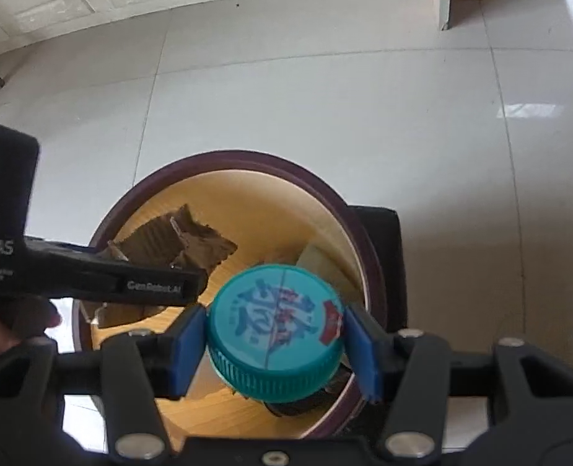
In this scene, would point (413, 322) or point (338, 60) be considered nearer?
point (413, 322)

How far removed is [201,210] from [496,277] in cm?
56.0

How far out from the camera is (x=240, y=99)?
37.84 inches

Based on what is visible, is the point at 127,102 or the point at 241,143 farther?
the point at 127,102

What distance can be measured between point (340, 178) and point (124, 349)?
79.3 cm

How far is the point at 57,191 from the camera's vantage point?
3.322 ft

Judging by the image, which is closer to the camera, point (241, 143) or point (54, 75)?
point (241, 143)

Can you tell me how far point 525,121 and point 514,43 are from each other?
195 mm

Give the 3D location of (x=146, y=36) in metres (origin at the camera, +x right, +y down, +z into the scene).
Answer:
(-0.366, -0.509, 1.084)

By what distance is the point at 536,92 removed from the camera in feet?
2.658

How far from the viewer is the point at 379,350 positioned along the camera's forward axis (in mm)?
103

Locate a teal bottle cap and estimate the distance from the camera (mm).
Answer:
[275, 328], 131 mm

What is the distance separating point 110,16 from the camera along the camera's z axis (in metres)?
1.101

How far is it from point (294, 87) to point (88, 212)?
0.535m

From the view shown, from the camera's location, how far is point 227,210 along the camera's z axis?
428mm

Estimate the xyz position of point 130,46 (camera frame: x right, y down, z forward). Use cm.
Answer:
(-41.0, -48.5, 108.8)

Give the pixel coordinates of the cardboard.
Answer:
(195, 241)

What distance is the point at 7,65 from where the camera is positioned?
121.3 cm

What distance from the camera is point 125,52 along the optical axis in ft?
3.564
